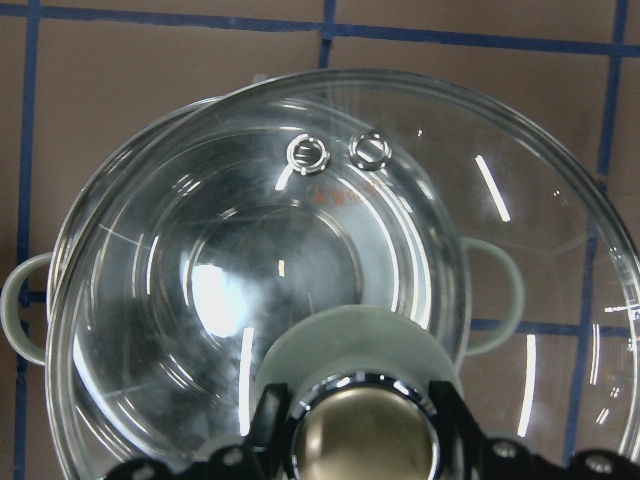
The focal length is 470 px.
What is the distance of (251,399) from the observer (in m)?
0.160

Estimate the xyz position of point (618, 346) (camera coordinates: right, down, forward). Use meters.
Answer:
(0.255, 0.092, 0.399)

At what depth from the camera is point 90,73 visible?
385mm

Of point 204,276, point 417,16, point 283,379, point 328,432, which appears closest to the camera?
point 328,432

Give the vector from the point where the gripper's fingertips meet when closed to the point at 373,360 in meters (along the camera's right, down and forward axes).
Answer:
(0.004, -0.020, -0.016)

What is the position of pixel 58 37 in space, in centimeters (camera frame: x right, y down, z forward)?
(-21.8, -16.8, 38.3)

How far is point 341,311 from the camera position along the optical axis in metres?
0.161

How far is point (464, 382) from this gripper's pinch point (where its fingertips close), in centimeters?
27.2

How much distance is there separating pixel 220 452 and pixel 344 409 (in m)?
0.035

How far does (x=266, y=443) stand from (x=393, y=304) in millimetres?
171

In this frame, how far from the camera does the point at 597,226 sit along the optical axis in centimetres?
19.4

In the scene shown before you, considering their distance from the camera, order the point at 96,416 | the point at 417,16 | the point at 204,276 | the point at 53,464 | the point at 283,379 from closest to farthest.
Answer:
the point at 283,379 → the point at 96,416 → the point at 204,276 → the point at 417,16 → the point at 53,464

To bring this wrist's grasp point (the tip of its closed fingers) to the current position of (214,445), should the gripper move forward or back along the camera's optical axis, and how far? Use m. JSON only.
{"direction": "forward", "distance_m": 0.075}

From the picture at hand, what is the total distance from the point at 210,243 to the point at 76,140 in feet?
0.726

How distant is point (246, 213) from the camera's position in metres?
0.251

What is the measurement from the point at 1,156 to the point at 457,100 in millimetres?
378

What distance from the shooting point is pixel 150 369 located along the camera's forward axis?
0.227 meters

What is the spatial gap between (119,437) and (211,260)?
0.306 feet

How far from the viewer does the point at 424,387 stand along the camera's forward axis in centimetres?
14.6

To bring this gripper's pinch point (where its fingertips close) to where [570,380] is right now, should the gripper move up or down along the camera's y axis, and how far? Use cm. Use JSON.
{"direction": "down", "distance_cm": 6.4}

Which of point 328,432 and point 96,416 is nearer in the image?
point 328,432

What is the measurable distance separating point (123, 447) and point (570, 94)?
1.328 feet

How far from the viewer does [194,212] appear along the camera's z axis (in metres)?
0.229

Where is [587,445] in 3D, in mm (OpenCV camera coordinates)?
(232, 180, 405)

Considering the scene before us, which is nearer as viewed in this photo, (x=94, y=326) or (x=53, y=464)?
(x=94, y=326)

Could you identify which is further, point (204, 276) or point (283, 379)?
point (204, 276)

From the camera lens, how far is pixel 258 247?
261mm
